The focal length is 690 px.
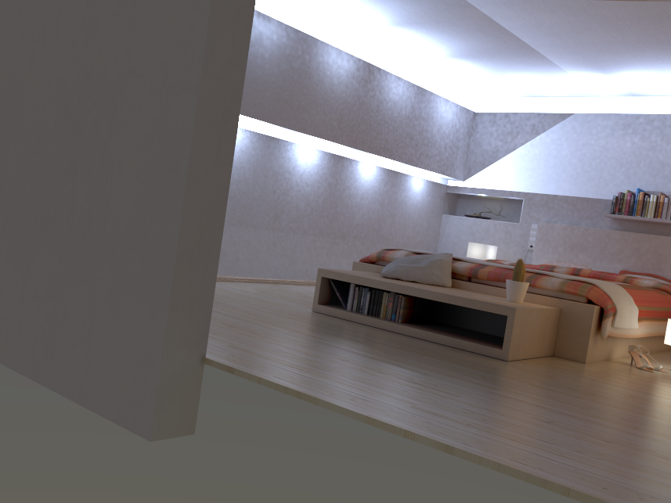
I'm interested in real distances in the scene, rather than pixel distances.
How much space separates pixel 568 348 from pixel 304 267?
3014 millimetres

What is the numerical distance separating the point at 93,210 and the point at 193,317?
72 cm

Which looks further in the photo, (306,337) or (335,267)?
(335,267)

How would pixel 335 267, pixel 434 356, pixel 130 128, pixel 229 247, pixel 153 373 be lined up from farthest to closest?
pixel 335 267
pixel 229 247
pixel 434 356
pixel 130 128
pixel 153 373

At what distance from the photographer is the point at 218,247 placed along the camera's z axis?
2.82 m

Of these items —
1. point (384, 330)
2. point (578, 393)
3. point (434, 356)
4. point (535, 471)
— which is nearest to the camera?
point (535, 471)

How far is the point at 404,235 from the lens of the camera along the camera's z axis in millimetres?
7897

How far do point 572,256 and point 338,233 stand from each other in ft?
8.19

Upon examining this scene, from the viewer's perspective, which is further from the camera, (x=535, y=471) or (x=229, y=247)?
(x=229, y=247)

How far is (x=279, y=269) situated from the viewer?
6438 millimetres

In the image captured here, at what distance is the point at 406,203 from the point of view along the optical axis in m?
7.85

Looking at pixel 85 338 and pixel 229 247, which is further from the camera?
pixel 229 247

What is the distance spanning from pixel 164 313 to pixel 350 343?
1266 millimetres

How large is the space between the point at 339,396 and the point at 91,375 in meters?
1.16

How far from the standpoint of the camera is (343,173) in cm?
694

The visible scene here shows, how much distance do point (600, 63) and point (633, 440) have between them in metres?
4.53

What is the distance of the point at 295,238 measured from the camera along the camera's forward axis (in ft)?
21.5

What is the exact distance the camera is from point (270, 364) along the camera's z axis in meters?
2.88

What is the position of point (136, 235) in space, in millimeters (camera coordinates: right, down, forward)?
(-808, -63, 2840)

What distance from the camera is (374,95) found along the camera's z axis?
6799mm

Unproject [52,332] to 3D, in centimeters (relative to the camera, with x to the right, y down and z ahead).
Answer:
(-130, 37, 321)

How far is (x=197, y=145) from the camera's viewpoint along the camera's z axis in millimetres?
2675

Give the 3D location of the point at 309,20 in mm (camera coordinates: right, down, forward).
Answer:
(-221, -1981, 5997)
